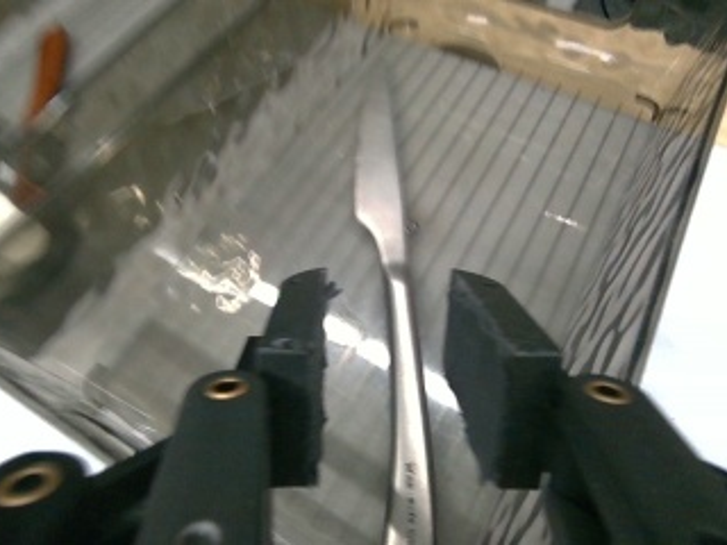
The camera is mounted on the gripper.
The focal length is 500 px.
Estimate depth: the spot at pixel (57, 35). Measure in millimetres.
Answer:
Around 268 mm.
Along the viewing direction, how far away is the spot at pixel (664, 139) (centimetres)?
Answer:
I'd say 20.7 cm.
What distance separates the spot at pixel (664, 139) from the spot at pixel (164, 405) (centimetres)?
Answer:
I get 22.4 cm.
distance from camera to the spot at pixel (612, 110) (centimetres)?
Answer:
Its depth is about 24.9 cm.
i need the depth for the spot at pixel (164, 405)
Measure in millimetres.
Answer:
Roughly 180 mm.
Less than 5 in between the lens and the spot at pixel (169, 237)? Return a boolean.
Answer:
false
